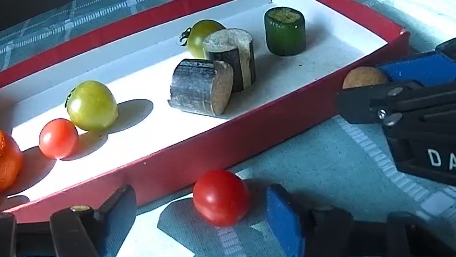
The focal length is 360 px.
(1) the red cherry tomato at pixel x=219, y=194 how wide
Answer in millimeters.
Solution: 27
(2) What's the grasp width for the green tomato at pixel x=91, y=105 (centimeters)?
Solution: 3.3
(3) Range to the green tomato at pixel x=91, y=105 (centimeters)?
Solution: 22.6
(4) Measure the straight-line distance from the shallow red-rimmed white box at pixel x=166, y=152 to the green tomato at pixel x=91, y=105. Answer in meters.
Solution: 0.086
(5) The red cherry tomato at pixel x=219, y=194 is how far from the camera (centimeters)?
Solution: 15.6
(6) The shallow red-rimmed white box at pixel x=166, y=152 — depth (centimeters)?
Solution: 16.4
